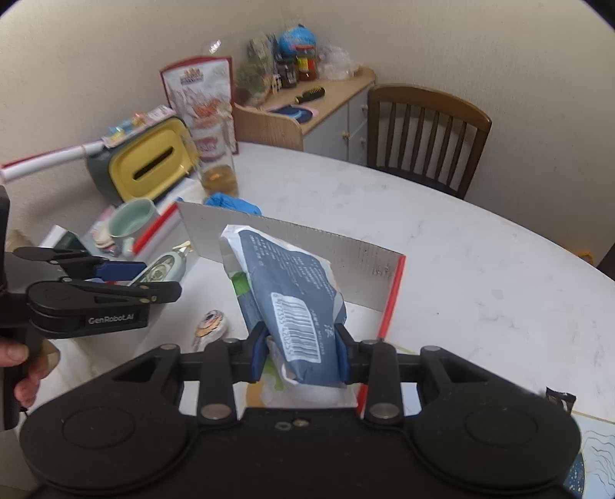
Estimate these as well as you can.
* **the spot at pixel (270, 348) camera distance:** 0.115 metres
* **farthest of the spot at pixel (339, 463) and the spot at pixel (126, 156):** the spot at pixel (126, 156)
* **the spot at pixel (175, 225) distance to camera:** 0.342 metres
* **nearer to lens (the spot at pixel (261, 307) / the spot at pixel (93, 89)):** the spot at pixel (261, 307)
* **the spot at pixel (339, 463) distance from the spot at pixel (93, 89):** 0.712 metres
* **measured depth of the spot at pixel (413, 244):** 0.401 metres
* **line length the spot at pixel (270, 348) to the spot at pixel (413, 244):** 0.342 metres
